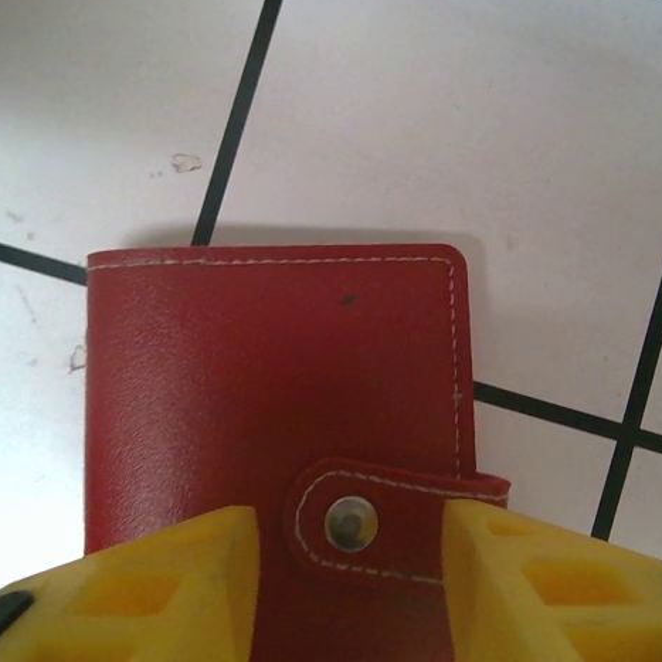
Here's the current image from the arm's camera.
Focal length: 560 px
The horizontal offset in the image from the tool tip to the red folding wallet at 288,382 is 0.5 inches to the left.
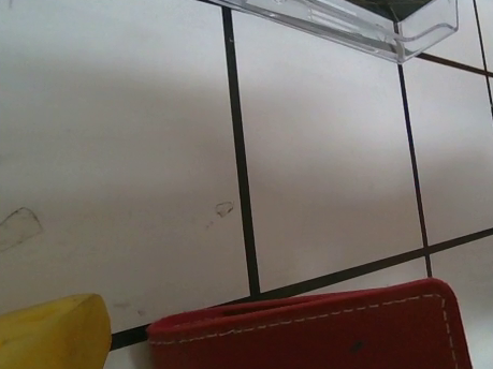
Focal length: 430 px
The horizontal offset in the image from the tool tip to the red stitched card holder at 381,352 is 0.7 inches to the right.
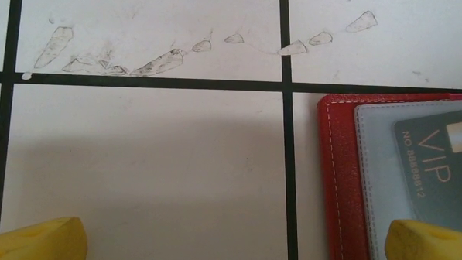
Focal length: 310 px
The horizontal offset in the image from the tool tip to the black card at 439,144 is 3.1 inches to the right.
